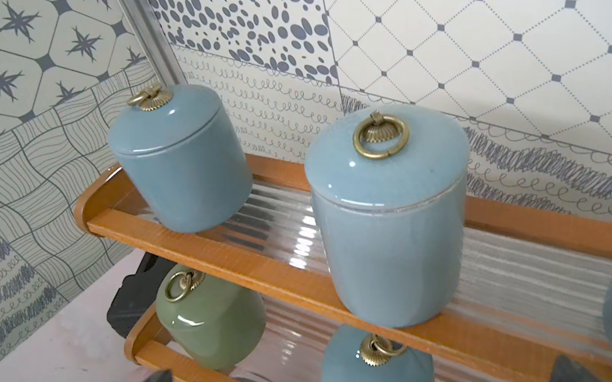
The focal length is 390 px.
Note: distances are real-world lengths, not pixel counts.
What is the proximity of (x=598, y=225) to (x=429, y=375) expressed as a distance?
0.450ft

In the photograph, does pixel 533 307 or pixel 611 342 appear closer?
pixel 611 342

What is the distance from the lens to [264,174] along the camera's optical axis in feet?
1.08

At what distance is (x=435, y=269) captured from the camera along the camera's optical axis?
18.2 centimetres

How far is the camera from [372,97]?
0.44 meters

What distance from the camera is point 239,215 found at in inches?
12.16

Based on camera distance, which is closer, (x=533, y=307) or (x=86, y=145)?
(x=533, y=307)

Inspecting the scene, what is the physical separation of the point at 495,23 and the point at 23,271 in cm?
74.6

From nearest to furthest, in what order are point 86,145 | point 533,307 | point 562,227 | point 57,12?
point 533,307 → point 562,227 → point 57,12 → point 86,145

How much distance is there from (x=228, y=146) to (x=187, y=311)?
0.13 metres

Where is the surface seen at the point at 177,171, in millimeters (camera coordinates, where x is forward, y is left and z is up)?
(261, 80, 13)

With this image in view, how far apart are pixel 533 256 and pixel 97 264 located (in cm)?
74.8

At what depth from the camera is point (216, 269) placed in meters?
0.27

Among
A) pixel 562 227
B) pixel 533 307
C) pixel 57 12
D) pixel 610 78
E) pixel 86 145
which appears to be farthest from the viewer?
pixel 86 145

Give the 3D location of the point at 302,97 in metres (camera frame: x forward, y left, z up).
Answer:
(0.531, 0.001, 0.122)

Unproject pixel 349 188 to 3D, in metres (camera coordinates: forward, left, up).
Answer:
(0.163, -0.019, 0.001)

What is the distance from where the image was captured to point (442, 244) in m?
0.17

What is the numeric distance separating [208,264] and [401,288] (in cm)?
14.1

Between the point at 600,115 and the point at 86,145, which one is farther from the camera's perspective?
the point at 86,145

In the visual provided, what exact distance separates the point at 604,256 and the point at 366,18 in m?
0.29

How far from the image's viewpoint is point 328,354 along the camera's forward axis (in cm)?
27.2

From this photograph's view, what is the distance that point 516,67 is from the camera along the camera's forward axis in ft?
0.98

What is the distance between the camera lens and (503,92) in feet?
1.05
